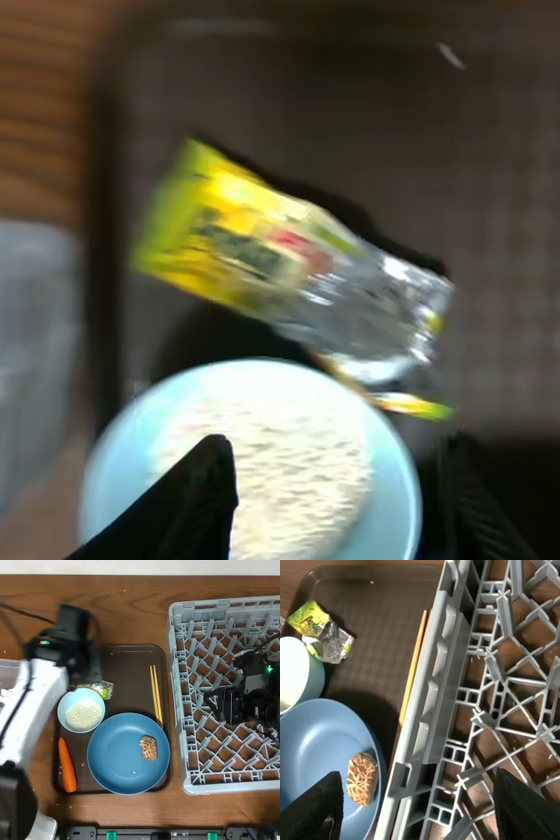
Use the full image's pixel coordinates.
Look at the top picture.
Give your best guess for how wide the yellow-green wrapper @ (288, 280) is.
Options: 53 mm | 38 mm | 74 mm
53 mm
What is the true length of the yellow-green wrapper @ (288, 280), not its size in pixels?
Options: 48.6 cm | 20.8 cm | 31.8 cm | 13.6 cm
13.6 cm
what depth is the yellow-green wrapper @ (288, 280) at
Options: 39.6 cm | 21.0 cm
21.0 cm
